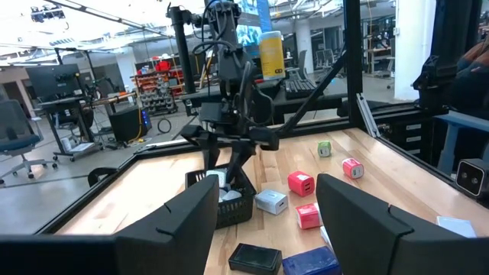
Hey, is the black basket at x=234, y=210 off to the right of your fingertips? Yes or no? No.
What lateral direction should the gripper take to approach the white charger block at x=272, y=202? right
If the camera-carrying gripper advances 4.3 in, do the fingertips travel past the point even with the black basket at x=234, y=210? Yes or no? No.
